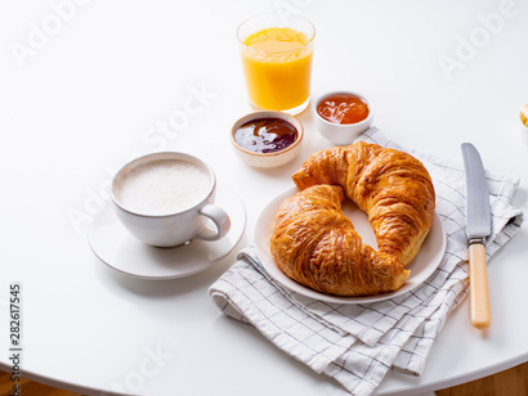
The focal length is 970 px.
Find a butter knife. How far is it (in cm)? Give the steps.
Position in the image: (477, 234)
Edge pixels: (470, 143), (480, 328)
Size in pixels = sqrt((480 - 470)^2 + (328 - 143)^2) = 185 px
Real size ≈ 18.8 cm
Distance = focal length * real size / size in pixels = 970 * 18.8 / 185 = 98.6 cm
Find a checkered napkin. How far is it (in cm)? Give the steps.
Position in the image: (374, 323)
Edge pixels: (278, 346), (520, 212)
Size in pixels = sqrt((520 - 278)^2 + (346 - 212)^2) = 277 px
Real size ≈ 25.8 cm
Distance = focal length * real size / size in pixels = 970 * 25.8 / 277 = 90.3 cm
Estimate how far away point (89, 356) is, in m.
0.89
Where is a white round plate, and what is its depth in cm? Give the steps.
Position in the image: (368, 238)
Edge pixels: (255, 241), (439, 262)
Size in pixels = sqrt((439 - 255)^2 + (262 - 241)^2) = 185 px
Real size ≈ 18.4 cm
Distance = focal length * real size / size in pixels = 970 * 18.4 / 185 = 96.5 cm
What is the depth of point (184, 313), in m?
0.93
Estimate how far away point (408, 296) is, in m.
0.93
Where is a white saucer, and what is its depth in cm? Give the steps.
Position in the image: (164, 257)
Edge pixels: (94, 253), (242, 233)
Size in pixels = sqrt((242 - 94)^2 + (253 - 233)^2) = 149 px
Real size ≈ 14.9 cm
Distance = focal length * real size / size in pixels = 970 * 14.9 / 149 = 97.0 cm
